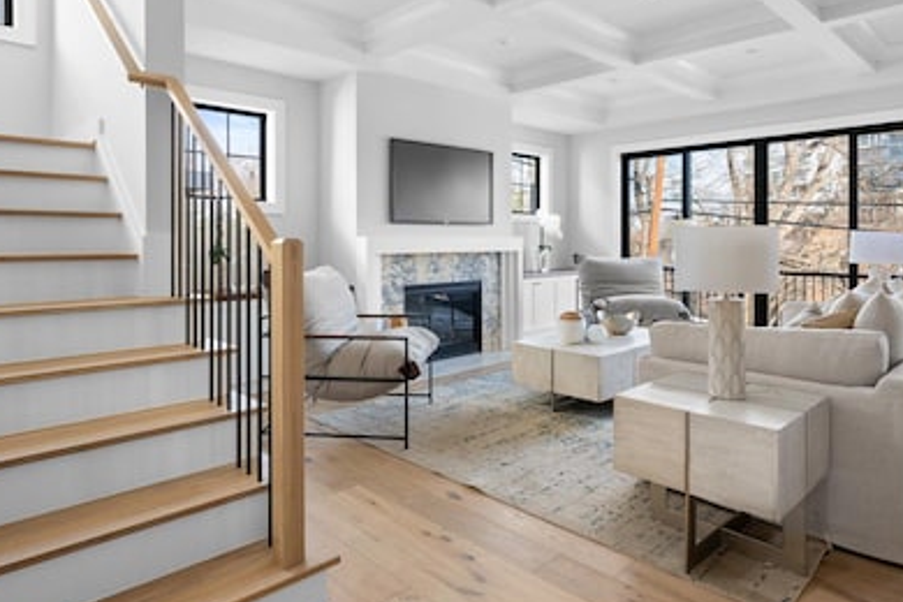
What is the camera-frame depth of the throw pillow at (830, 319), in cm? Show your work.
Opposite edges: (800, 325), (856, 317)
True span parallel to the image plane ~ 26.2 cm
Span in pixels = sqrt((856 - 800)**2 + (325 - 317)**2) = 57 px
Focal length ~ 610 px
Distance from the camera = focal length * true span / span in pixels = 610 * 26.2 / 57 = 280.4 cm
